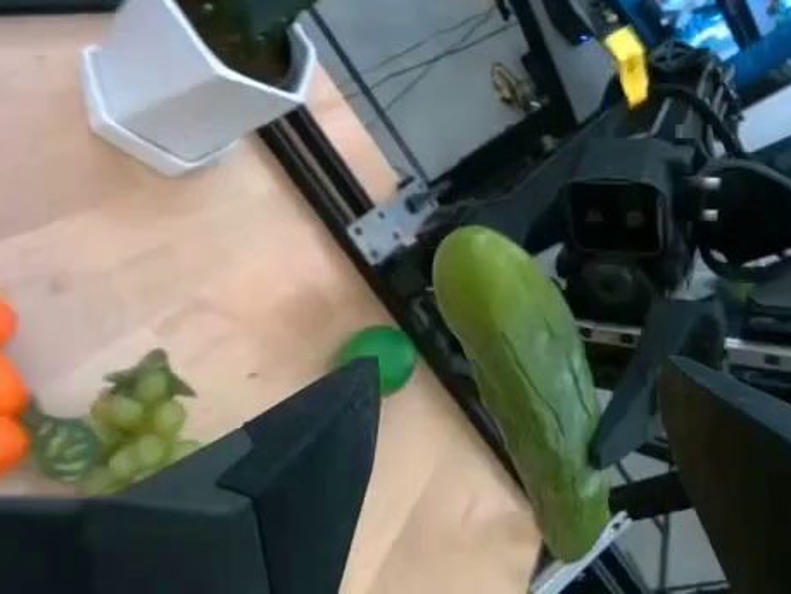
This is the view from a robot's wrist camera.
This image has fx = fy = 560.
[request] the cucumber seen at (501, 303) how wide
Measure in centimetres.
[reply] Around 3.8 centimetres.
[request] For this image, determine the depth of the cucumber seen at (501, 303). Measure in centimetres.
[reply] Around 17.5 centimetres.
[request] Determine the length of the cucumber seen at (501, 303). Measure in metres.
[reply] Around 0.118 metres.
